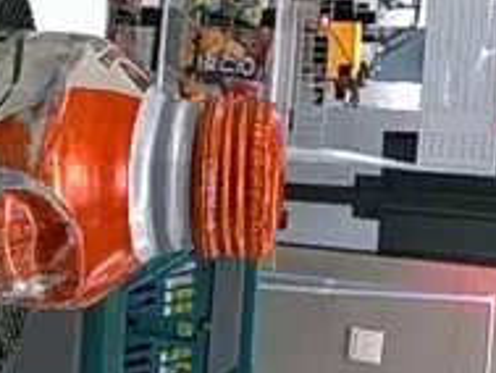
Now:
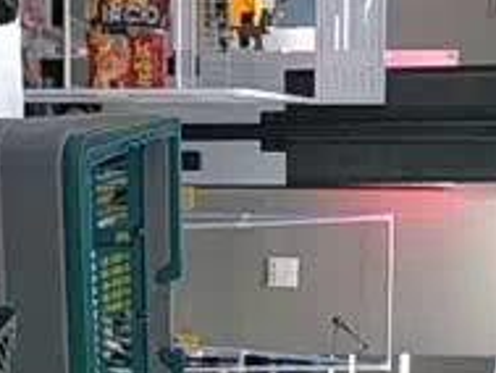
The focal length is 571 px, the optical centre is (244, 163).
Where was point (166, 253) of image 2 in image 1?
[234, 356]
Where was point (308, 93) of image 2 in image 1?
[409, 158]
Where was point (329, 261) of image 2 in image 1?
[418, 340]
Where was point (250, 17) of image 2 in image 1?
[348, 69]
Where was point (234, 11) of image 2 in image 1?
[333, 64]
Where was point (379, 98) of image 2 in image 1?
[491, 170]
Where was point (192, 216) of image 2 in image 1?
[272, 276]
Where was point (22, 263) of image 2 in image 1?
out of view
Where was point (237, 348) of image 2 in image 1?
out of view
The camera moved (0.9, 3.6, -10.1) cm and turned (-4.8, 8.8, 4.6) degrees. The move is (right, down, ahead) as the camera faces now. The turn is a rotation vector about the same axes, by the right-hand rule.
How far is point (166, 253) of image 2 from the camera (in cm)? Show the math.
Match in image 1: (234, 356)
Lens distortion: small
Corrected for the turn = (234, 356) rotated by (4.8, -8.8, -4.6) degrees = (160, 310)
Shift in y = 310 - 253 = 57 px
Pixels from centre = 310 - 163 = 147 px
Depth = (focal length * move down - pixels from centre * move ahead) / shift = (571 * 3.6 - 147 * (-10.1)) / 57 = (2055.6 - (-1484.7)) / 57 = 3540.3 / 57 = 62.1 cm
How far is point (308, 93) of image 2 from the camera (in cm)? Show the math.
Match in image 1: (409, 158)
Lens distortion: small
Corrected for the turn = (409, 158) rotated by (4.8, -8.8, -4.6) degrees = (315, 101)
Shift in y = 101 - 93 = 8 px, too small to triangulate
Depth: about 165.6 cm
